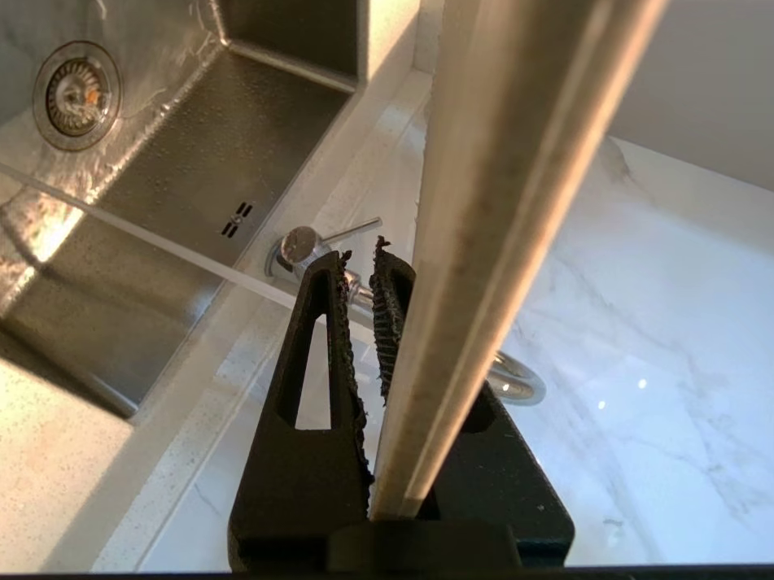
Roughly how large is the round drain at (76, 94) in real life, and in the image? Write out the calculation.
True size ≈ 10.2 cm
Edges: (76, 41), (76, 150)
Apparent size = 150 − 41 = 109 px
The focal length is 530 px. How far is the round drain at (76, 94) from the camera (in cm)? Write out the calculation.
Distance = focal length × true size / apparent size = 530 × 10.2 / 109 = 49.6 cm
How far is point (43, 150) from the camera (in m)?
0.503
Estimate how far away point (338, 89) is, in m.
0.632
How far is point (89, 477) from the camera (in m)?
0.444
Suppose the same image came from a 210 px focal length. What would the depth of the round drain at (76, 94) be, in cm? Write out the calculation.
Distance = focal length × true size / apparent size = 210 × 10.2 / 109 = 19.7 cm
